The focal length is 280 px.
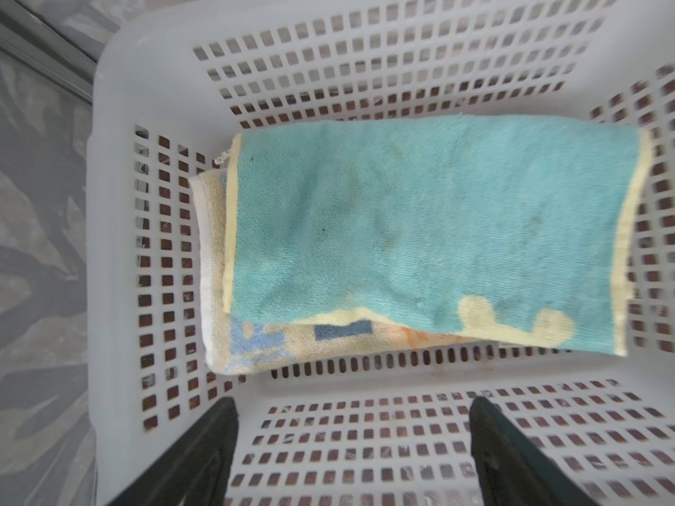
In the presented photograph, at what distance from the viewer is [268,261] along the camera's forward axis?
0.186m

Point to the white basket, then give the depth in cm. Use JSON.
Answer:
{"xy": [125, 87], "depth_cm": 16.7}

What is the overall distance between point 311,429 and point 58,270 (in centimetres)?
27.7

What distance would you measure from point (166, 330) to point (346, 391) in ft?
0.430

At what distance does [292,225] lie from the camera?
0.186 m

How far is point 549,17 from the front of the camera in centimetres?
16.1

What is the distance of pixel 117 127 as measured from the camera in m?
0.163

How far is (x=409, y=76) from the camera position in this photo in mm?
197

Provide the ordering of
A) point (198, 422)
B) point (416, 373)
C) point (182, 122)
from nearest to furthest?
1. point (198, 422)
2. point (182, 122)
3. point (416, 373)

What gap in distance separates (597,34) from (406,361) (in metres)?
0.241

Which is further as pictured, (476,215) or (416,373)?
(416,373)

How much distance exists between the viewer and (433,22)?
16.3 centimetres

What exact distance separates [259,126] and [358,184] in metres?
0.102

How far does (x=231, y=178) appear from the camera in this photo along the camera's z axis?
181 millimetres

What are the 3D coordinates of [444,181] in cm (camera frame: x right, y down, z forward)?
(7.0, -4.4, 18.2)

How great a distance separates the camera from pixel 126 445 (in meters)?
0.148

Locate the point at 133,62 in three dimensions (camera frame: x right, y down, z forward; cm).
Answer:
(-11.3, -10.0, 16.5)

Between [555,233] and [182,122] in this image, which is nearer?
[555,233]
